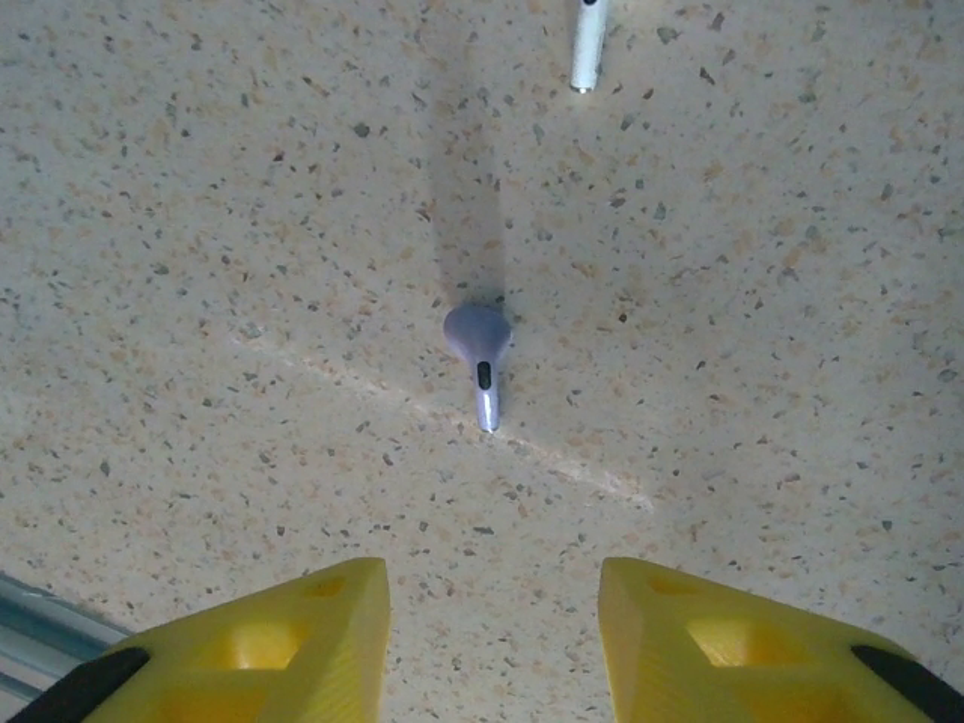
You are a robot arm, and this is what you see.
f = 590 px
Which horizontal and vertical shift centers the end effector on the pale purple earbud near (479, 354)?
left by 0.3 centimetres; up by 1.3 centimetres
what depth is the pale purple earbud near (479, 354) at
[a] 14.0 centimetres [b] 2.8 centimetres [c] 8.2 centimetres [d] 4.8 centimetres
[a] 14.0 centimetres
Find the depth of the white earbud near (588, 45).
[a] 11.8 centimetres [b] 21.1 centimetres [c] 6.6 centimetres [d] 37.6 centimetres
[a] 11.8 centimetres
Please say whether the white earbud near (588, 45) lies to the right of the robot's hand.
[a] No [b] Yes
[b] Yes
To point directly at the white earbud near (588, 45), which way does the arm need to shift in the wrist camera view, upward or downward?
[a] down [b] up
[b] up
